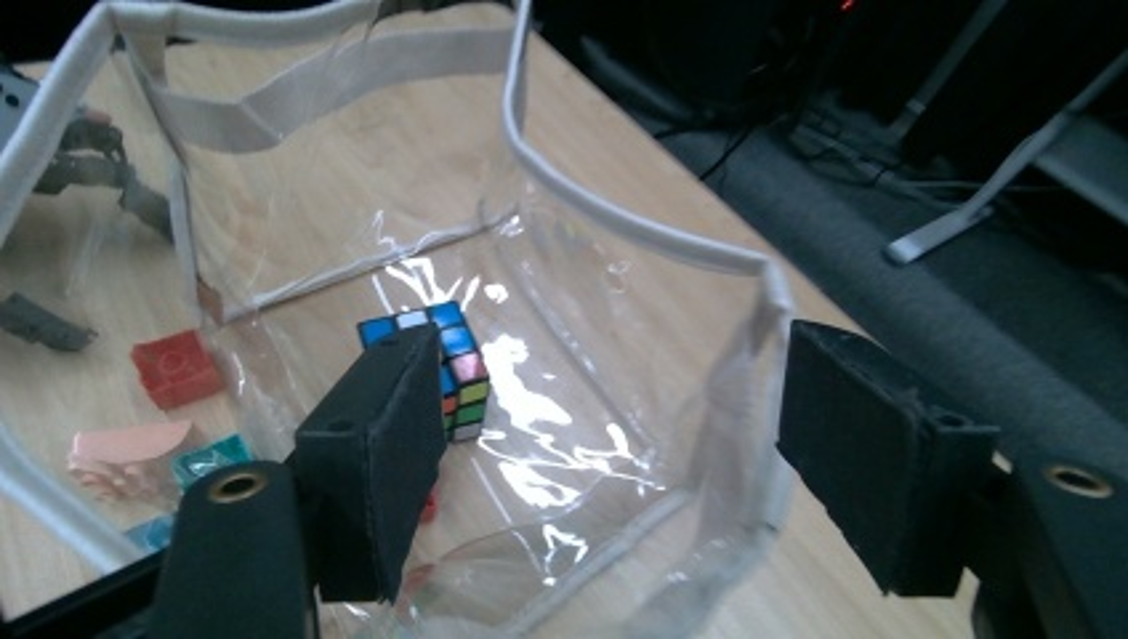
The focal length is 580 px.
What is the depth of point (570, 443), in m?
0.34
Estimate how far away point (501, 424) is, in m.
0.34
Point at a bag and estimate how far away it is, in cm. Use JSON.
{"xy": [639, 267], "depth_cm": 44.2}
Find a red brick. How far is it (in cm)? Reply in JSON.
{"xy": [174, 368], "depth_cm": 30.3}
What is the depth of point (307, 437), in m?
0.07
